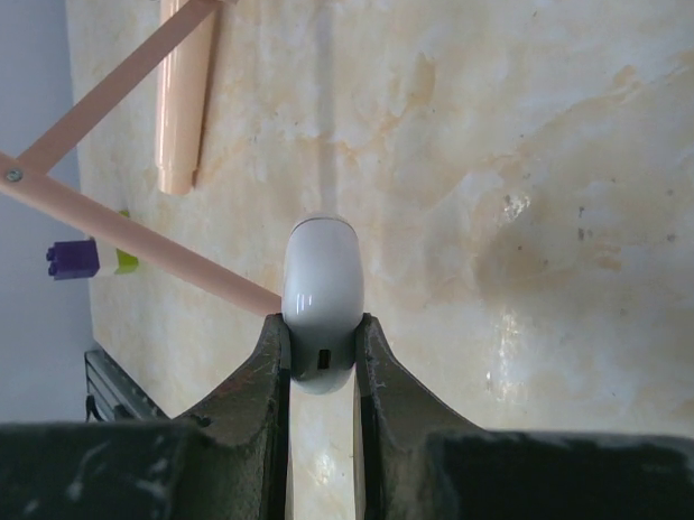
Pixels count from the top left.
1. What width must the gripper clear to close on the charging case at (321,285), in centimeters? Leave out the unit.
2.1
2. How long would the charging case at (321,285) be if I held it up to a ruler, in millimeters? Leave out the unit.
49
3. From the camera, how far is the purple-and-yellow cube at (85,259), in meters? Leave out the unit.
0.498
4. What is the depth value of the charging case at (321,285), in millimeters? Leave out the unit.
128
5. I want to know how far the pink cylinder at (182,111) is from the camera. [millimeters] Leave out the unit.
340
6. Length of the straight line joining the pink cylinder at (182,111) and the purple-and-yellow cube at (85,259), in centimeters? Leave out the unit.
24.3
